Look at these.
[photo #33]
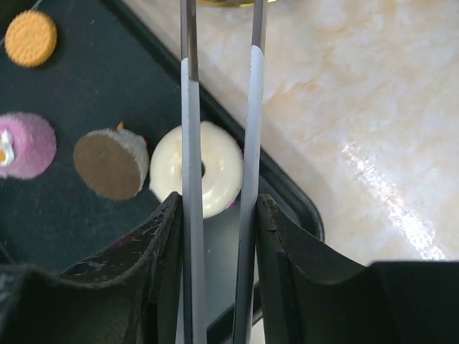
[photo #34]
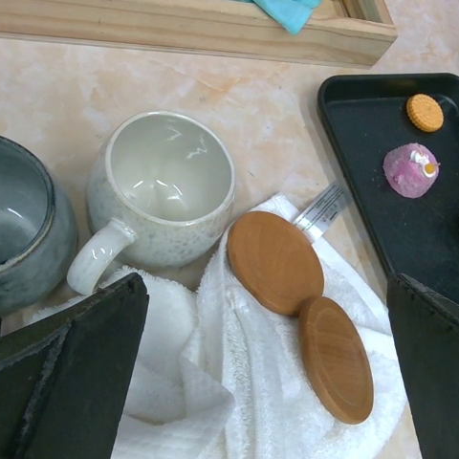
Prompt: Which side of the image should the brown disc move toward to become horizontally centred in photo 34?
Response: left

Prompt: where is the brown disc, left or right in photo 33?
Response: left

